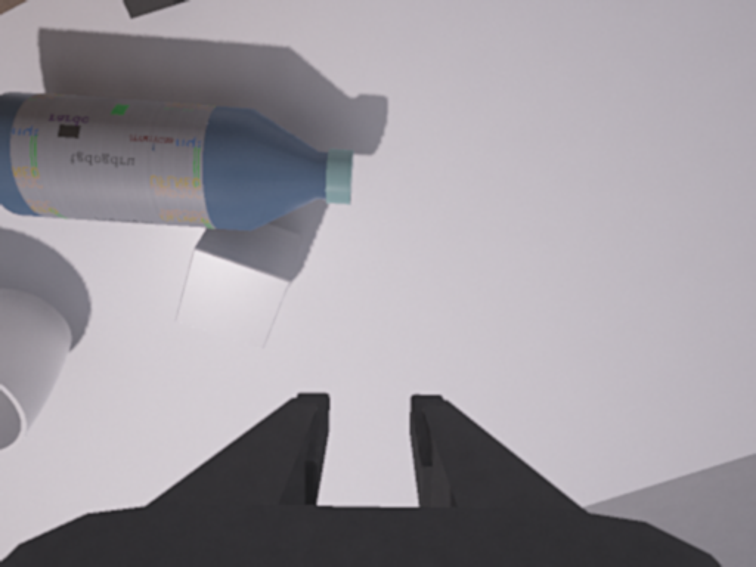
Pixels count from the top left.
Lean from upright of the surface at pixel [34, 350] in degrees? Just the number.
7
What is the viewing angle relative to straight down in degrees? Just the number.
33
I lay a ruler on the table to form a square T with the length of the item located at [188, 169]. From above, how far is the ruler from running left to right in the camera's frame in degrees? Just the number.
87
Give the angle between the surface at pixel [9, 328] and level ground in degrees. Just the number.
83
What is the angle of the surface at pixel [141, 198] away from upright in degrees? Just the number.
80
